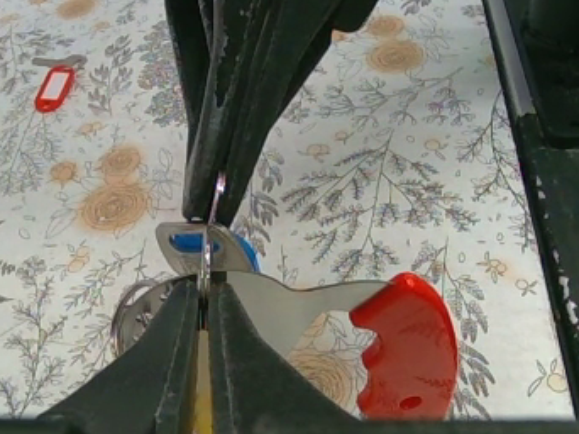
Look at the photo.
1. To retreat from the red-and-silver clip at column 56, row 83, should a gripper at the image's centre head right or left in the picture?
right
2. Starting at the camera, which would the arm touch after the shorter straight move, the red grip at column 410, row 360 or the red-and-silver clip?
the red grip
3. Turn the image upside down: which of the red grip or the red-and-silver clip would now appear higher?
the red grip
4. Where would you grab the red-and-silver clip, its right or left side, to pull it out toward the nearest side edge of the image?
left
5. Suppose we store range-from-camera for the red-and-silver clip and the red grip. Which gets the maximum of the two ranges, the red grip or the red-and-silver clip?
the red-and-silver clip
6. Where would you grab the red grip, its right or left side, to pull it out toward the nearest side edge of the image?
right
